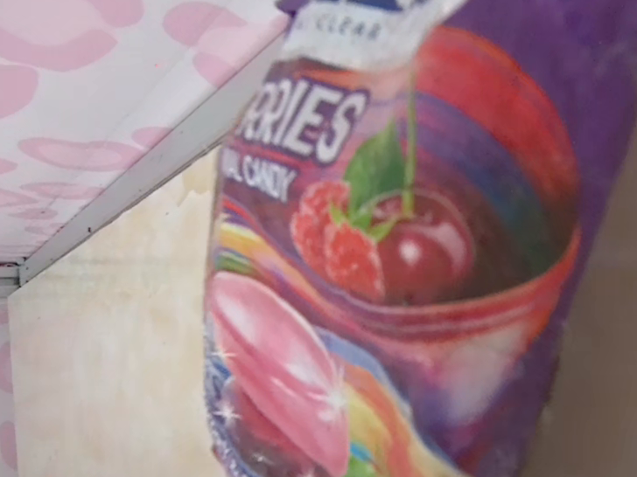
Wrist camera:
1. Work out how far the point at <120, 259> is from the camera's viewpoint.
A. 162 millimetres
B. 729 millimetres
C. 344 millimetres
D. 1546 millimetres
C. 344 millimetres
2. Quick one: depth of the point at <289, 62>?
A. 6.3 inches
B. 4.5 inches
B. 4.5 inches
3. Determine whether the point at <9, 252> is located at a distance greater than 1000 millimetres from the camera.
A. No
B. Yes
A. No
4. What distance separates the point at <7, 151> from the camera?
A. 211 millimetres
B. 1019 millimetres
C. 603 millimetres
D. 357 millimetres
D. 357 millimetres
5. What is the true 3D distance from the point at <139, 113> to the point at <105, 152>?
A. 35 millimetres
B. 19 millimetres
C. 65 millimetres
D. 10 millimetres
C. 65 millimetres
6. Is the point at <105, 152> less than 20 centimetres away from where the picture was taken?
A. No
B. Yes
A. No
